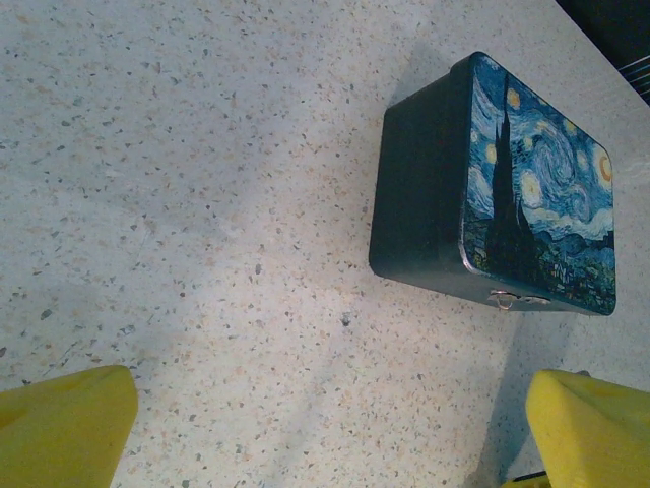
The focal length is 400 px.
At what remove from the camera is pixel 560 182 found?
0.836ft

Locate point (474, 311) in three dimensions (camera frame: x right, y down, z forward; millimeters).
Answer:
(117, 53, 308)

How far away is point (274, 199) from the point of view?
0.22 meters

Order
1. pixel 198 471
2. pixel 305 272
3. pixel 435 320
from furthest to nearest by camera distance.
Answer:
pixel 435 320 → pixel 305 272 → pixel 198 471

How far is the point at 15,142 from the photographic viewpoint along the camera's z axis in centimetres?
16.1

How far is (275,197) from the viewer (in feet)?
0.73

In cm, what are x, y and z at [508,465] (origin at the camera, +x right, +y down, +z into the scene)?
(14.4, 17.3, 30.6)

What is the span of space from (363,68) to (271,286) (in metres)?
0.17

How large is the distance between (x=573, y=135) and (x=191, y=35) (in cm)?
25.6

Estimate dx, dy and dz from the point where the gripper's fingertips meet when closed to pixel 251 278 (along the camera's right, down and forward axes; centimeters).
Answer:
(-4.0, -1.6, 11.7)

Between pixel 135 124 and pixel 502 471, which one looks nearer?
pixel 135 124

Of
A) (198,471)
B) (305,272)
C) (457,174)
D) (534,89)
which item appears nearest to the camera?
(198,471)

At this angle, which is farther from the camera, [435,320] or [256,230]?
[435,320]

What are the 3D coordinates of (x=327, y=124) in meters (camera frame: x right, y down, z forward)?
(0.002, -0.076, 0.252)

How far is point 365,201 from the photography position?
260mm

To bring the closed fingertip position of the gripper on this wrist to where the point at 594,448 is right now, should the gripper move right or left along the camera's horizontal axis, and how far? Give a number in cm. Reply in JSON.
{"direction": "right", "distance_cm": 4.8}

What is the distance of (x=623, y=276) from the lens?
1.545ft

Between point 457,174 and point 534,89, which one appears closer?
point 457,174

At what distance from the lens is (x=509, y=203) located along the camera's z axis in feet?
0.72

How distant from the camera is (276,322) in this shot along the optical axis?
0.702 ft

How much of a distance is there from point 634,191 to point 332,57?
0.49 metres

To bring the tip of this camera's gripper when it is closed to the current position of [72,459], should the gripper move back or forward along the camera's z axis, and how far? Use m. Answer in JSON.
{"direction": "back", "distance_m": 0.021}

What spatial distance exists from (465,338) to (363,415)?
10.8 cm

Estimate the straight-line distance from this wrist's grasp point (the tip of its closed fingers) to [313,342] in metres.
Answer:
0.13

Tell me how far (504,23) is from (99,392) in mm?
461

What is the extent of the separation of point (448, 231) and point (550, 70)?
356mm

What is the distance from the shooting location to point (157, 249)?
186 millimetres
